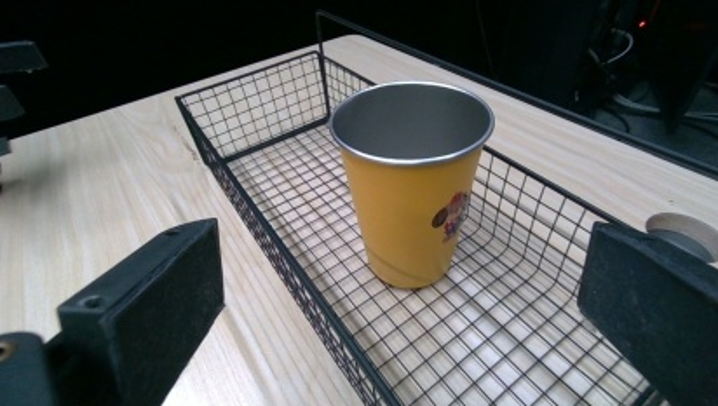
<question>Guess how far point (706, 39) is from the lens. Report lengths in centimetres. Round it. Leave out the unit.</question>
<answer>120</answer>
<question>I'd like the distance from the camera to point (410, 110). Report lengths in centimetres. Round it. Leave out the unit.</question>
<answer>24</answer>
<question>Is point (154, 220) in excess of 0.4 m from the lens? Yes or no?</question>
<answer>No</answer>
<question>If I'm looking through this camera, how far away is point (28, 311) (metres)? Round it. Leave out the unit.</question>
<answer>0.27</answer>
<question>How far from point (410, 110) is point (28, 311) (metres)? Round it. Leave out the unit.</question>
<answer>0.30</answer>
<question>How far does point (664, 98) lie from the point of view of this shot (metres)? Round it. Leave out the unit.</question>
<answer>1.43</answer>
